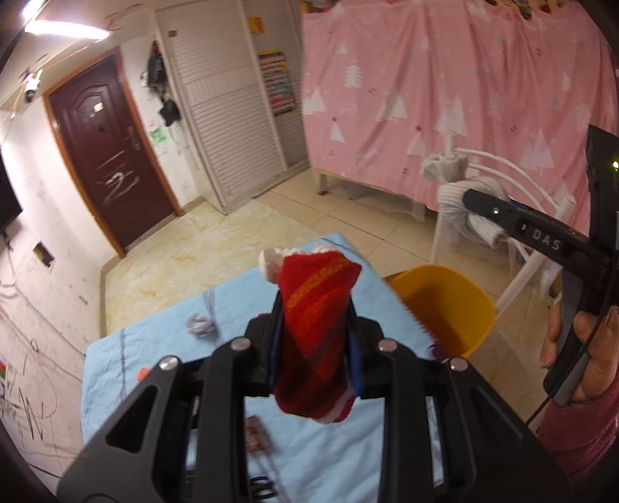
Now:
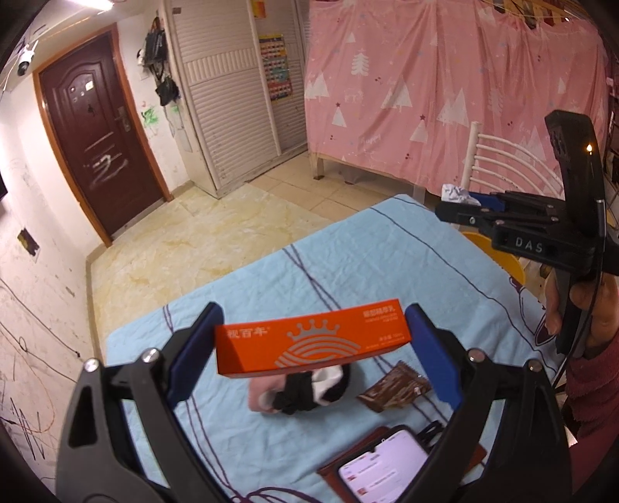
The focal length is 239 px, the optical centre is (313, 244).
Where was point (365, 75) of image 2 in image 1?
[358, 87]
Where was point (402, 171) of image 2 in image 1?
[401, 186]
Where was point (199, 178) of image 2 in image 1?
[208, 194]
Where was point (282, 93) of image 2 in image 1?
[286, 107]
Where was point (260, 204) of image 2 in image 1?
[263, 221]
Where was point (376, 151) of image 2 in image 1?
[373, 166]
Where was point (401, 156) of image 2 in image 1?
[399, 171]
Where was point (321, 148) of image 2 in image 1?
[321, 164]
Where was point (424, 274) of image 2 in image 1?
hidden
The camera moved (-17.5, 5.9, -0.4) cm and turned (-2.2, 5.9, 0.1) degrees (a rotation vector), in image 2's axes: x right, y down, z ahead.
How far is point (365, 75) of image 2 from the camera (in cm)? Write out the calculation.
Same point in image 1: (358, 87)
Lens distortion: too large to triangulate
Depth: about 120.2 cm
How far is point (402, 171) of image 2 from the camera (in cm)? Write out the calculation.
Same point in image 1: (401, 186)
Lens distortion: too large to triangulate
Depth: about 138.1 cm
